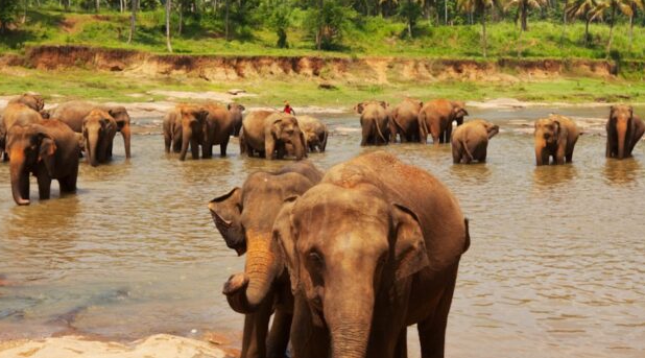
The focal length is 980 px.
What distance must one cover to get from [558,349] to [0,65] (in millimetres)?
56783

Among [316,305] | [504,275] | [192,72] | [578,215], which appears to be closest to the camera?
[316,305]

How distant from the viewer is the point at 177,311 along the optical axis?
1059cm

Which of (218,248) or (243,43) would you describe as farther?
(243,43)

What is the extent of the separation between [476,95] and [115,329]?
198 ft

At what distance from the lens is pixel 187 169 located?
25.4 metres

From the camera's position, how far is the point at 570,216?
58.1ft

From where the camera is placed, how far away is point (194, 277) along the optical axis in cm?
1227

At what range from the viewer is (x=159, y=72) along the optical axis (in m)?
64.1

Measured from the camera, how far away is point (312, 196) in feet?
17.3

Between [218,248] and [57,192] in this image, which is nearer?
[218,248]

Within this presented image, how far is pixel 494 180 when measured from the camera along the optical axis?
2380 cm

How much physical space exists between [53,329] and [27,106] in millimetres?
17231

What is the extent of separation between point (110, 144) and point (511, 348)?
19376 millimetres

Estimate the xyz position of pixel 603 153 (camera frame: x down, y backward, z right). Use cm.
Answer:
(-79, -3084, 885)

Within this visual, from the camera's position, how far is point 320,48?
79.3 m

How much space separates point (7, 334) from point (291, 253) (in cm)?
506

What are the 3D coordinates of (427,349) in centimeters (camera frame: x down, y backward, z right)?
(115, -667, 71)

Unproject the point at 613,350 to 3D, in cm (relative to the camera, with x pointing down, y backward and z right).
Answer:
(161, -927, 274)

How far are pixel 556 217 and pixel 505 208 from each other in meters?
1.39

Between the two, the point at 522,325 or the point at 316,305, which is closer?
the point at 316,305

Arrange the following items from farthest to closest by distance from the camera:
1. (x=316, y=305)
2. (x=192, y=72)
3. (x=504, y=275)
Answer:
(x=192, y=72) → (x=504, y=275) → (x=316, y=305)

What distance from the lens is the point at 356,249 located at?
500cm
